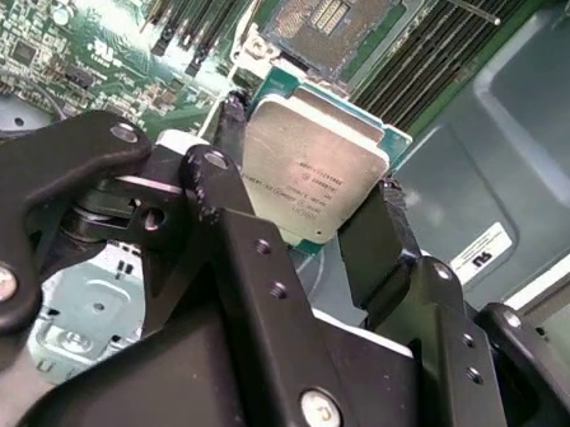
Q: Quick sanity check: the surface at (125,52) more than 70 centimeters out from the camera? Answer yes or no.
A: No.
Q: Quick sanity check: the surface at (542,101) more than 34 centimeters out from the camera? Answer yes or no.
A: No.
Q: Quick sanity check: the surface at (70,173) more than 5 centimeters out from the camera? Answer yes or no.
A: Yes.
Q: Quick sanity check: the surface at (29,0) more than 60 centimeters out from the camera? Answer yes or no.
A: No.
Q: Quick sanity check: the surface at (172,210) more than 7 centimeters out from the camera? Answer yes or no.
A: Yes.
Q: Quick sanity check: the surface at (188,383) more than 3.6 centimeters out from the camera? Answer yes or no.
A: Yes.
